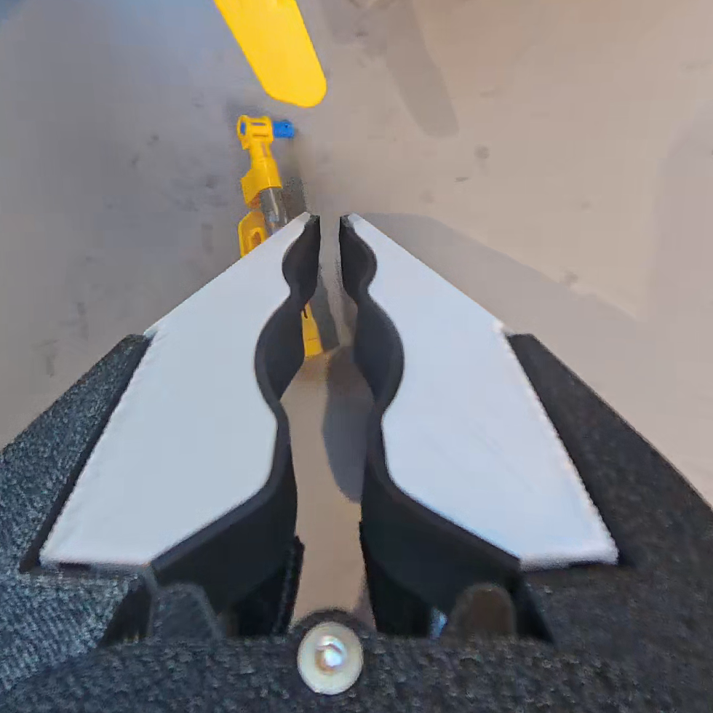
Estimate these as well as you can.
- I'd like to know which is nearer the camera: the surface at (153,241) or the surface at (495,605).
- The surface at (495,605)
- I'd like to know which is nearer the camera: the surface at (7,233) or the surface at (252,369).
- The surface at (252,369)
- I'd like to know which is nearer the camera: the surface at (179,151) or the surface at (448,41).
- The surface at (448,41)
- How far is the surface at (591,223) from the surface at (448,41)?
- 6.4 centimeters
